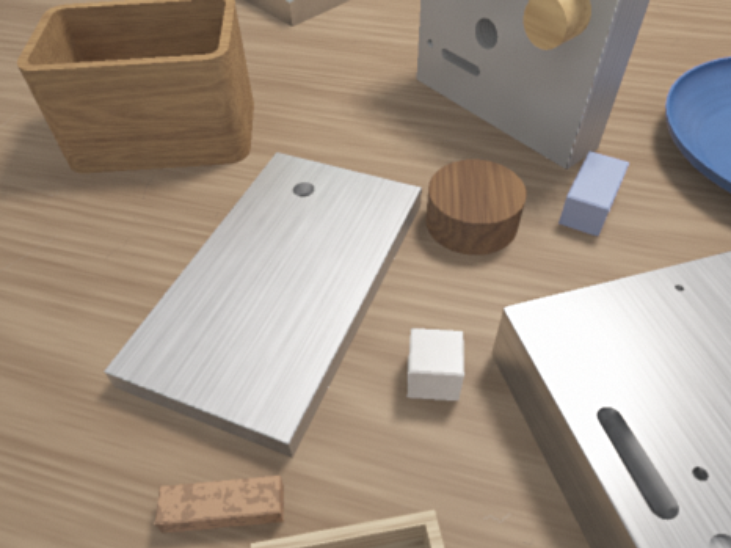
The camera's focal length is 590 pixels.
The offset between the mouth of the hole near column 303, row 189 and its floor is 10 mm.
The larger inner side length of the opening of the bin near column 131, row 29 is 114 mm.
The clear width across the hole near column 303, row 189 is 14 mm.
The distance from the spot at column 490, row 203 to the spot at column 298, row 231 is 110 mm.
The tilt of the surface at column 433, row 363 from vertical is 89 deg.
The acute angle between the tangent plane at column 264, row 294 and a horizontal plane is 0 deg.
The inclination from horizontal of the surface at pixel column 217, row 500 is 0 deg.
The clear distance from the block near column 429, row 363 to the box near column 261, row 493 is 71 mm.
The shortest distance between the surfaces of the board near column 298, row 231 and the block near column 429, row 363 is 31 mm.
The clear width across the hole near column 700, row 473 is 6 mm.
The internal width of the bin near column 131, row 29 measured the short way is 71 mm.
